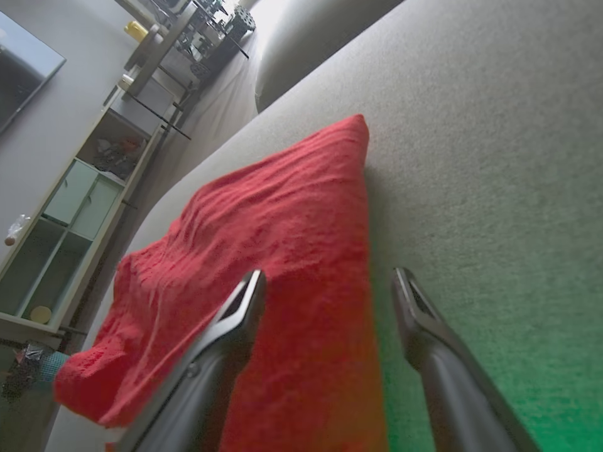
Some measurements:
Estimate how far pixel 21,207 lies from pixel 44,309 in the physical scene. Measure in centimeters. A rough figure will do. Approximately 73 centimeters.
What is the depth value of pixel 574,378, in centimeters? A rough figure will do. Approximately 8 centimeters.
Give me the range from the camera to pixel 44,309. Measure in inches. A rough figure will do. Approximately 67 inches.
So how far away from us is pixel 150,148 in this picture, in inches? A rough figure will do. Approximately 93 inches.
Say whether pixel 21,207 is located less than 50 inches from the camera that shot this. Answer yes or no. No.
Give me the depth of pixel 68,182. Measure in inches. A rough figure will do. Approximately 79 inches.
